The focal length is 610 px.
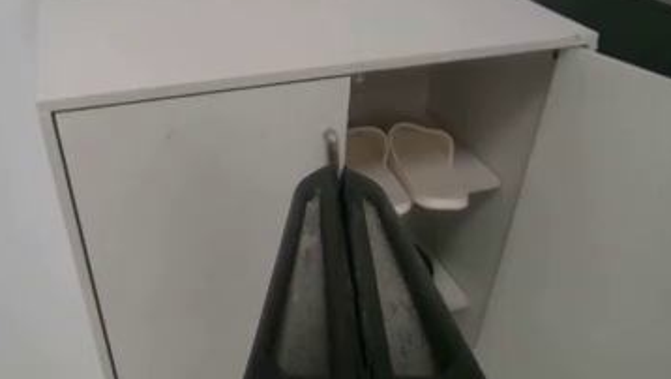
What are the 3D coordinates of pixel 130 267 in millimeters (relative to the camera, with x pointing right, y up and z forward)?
(-172, -66, 503)

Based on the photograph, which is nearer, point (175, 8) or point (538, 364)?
point (175, 8)

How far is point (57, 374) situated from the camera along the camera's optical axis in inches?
34.97

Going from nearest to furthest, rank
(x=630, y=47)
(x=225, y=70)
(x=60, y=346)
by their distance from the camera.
1. (x=225, y=70)
2. (x=630, y=47)
3. (x=60, y=346)

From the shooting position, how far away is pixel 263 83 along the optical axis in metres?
0.466

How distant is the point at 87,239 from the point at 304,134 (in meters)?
0.193

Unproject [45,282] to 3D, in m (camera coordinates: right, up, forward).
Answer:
(-0.390, -0.125, 0.796)

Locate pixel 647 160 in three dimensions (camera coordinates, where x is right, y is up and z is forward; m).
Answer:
(0.271, 0.025, 0.556)

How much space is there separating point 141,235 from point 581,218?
0.427 m

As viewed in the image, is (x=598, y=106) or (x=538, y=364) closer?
(x=598, y=106)

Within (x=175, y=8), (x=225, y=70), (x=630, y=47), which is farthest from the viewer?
(x=630, y=47)

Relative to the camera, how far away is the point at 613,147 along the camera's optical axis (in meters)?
0.578

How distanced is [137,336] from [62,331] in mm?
374

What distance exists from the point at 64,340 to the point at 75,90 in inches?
22.57

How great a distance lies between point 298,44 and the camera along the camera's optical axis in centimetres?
50.5

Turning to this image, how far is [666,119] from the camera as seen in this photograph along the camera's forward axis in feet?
1.738

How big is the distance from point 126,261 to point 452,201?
345 mm

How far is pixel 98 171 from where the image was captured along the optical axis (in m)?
0.445

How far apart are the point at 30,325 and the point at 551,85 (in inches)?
28.71

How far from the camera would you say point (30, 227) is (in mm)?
746

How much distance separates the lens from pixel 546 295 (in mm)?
699

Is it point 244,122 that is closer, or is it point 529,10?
point 244,122

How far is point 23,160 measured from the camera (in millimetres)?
698
